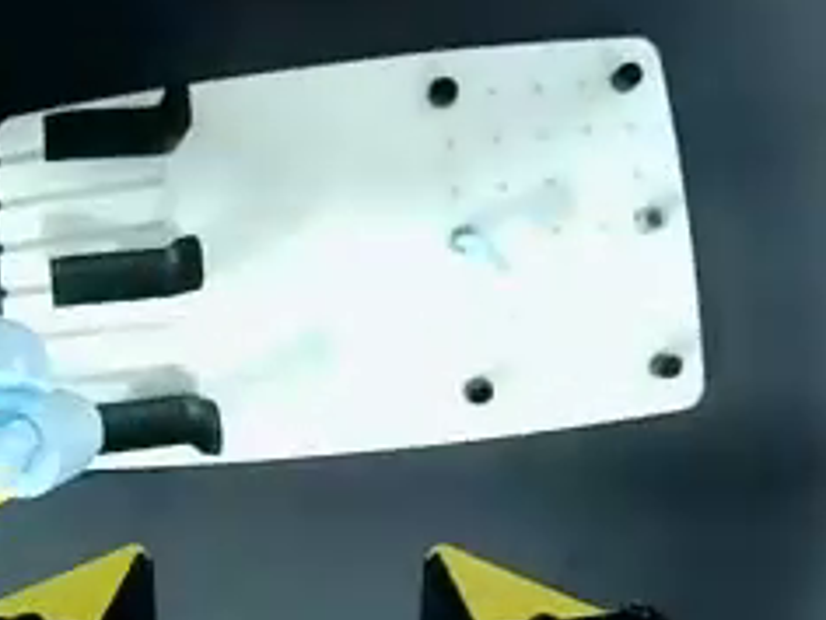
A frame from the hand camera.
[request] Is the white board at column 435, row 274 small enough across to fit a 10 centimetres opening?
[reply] No.
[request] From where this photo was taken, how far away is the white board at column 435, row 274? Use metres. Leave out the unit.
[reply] 0.293
